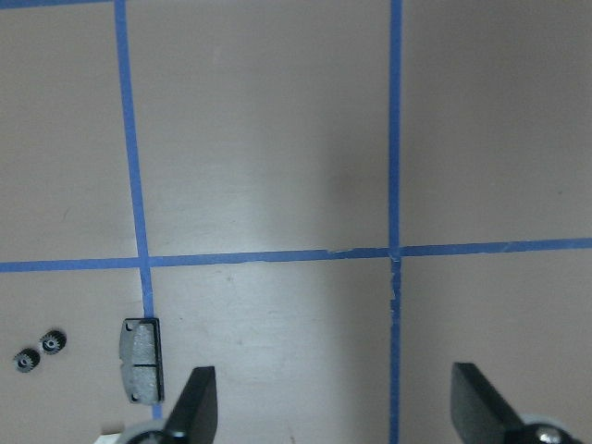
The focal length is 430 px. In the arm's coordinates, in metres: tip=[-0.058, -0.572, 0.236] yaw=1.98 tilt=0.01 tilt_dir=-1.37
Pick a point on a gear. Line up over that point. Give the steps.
Gear: pixel (25, 361)
Going straight down, the gripper lands at: (317, 255)
Gap right in the image ~ -0.293 m
Gap up in the image ~ -0.103 m
Image right, in the arm's axes = (cos(yaw), sin(yaw)) = (cos(1.98), sin(1.98)) = (-0.398, 0.917)
Image up, in the arm's axes = (-sin(yaw), cos(yaw)) = (-0.917, -0.398)
Move = gap right * image right + gap up * image up = -0.293 * (-0.398, 0.917) + (-0.103) * (-0.917, -0.398) = (0.211, -0.228) m
Target = tip + move = (-0.058, -0.572) + (0.211, -0.228) = (0.153, -0.800) m
Distance to move = sqrt(0.211**2 + (-0.228)**2) = 0.311 m
Lined up already (within 0.02 m)? 0.311 >= 0.02, so no
